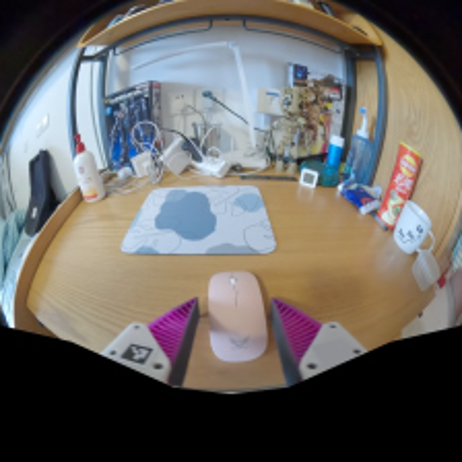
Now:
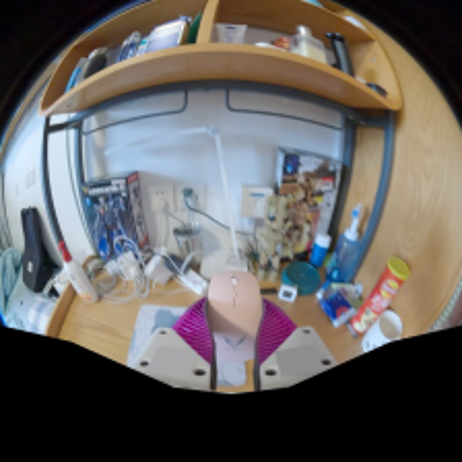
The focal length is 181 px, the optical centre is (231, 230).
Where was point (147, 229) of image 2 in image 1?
[164, 133]
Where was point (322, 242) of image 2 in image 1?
[337, 141]
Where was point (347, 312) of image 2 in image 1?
[372, 202]
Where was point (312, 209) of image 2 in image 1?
[324, 112]
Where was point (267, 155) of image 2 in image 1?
[279, 69]
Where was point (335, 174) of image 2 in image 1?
[340, 87]
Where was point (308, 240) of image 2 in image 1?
[323, 142]
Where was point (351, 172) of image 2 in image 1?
[356, 93]
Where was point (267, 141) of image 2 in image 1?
[278, 59]
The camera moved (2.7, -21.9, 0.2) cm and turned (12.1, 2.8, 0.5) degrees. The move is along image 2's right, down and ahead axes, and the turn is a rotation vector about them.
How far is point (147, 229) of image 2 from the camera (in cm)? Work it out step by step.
Same point in image 1: (164, 133)
Lens distortion: too large to triangulate
Depth ≈ 59.0 cm
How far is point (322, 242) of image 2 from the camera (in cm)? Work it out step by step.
Same point in image 1: (337, 141)
Lens distortion: too large to triangulate
Depth ≈ 51.5 cm
